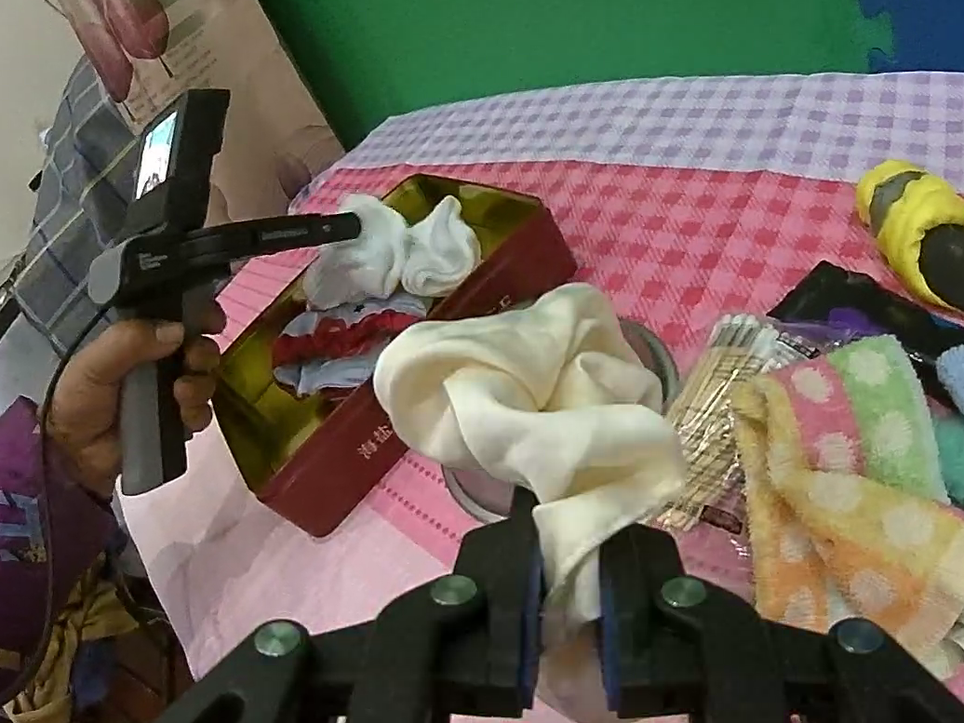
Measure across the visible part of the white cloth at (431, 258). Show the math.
Actual size ≈ 6.2 cm
Edges: (402, 285), (468, 226)
Apparent size = sqrt((468 - 402)^2 + (285 - 226)^2) = 89 px
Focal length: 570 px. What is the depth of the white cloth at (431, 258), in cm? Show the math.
Distance = focal length * actual size / apparent size = 570 * 6.2 / 89 = 39.7 cm
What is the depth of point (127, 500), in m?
0.411
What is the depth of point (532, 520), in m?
0.095
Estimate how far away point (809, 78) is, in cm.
39.5
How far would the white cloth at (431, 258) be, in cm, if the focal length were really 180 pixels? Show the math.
Distance = focal length * actual size / apparent size = 180 * 6.2 / 89 = 12.5 cm
